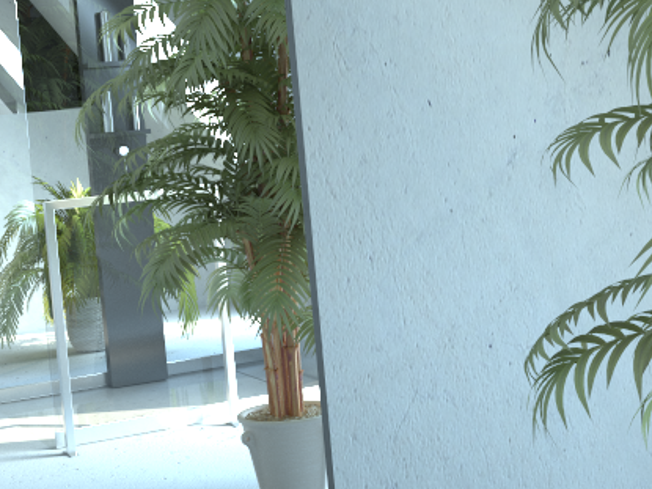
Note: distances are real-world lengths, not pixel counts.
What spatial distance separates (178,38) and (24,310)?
58 cm

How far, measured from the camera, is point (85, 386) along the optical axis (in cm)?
257

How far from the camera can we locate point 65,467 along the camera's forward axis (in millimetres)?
2565

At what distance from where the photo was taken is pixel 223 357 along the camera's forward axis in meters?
2.69

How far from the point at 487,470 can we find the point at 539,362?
25 cm

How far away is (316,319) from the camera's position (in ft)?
9.09

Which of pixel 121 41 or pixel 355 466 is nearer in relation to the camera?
pixel 121 41

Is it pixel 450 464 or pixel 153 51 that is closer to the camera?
pixel 153 51

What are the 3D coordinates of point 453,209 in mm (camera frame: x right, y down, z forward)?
(260, -72, 2878)

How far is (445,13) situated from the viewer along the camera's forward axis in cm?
285

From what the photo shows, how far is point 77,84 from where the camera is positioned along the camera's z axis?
2.54 metres

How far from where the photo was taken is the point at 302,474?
277cm

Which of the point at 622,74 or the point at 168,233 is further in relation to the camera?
the point at 622,74

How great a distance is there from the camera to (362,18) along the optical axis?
2.77 meters

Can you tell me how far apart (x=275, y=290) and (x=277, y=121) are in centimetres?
33

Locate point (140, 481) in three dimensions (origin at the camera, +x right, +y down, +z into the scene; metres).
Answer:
(-0.35, 0.44, 2.63)

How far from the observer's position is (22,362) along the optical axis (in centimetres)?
252

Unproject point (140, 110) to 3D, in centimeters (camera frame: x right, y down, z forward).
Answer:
(-35, -25, 259)

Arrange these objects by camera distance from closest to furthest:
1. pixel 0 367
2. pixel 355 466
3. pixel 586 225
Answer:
pixel 0 367 < pixel 355 466 < pixel 586 225

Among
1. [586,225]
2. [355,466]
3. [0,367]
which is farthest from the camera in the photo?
[586,225]

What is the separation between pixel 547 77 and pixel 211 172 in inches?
30.8

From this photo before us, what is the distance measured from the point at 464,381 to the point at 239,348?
0.50 meters

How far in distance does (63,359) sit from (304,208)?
0.56 metres
